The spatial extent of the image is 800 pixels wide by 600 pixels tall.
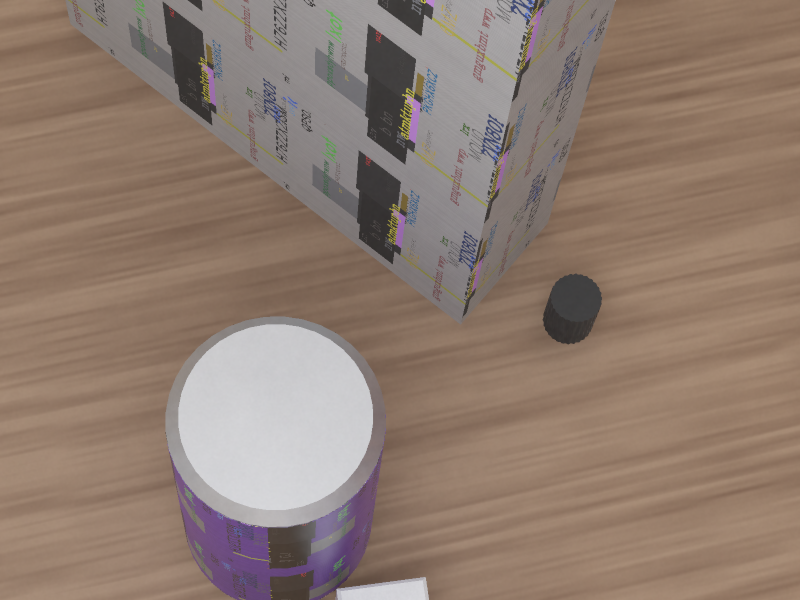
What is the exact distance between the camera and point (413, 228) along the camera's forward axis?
2.268ft

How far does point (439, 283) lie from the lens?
716 millimetres

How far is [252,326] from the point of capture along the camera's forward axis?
60.1cm

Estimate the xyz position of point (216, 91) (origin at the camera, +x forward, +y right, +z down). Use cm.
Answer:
(71.9, -6.6, -7.5)

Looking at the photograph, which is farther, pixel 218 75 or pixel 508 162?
pixel 218 75

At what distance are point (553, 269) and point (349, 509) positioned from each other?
17.9 centimetres

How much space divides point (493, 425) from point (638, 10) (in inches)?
7.19

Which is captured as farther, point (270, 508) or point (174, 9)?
point (174, 9)

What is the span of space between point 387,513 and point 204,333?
9.5 cm

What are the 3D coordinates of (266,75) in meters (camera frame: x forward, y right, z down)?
(0.674, -0.045, -0.076)

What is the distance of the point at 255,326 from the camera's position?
60.1cm

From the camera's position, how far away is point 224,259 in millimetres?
740

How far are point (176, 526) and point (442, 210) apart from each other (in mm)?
150

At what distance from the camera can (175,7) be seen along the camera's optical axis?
0.682 m

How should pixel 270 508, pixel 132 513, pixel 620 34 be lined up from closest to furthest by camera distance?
pixel 270 508 → pixel 132 513 → pixel 620 34

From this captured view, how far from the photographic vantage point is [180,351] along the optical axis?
2.382 ft

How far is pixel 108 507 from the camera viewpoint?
0.704 m
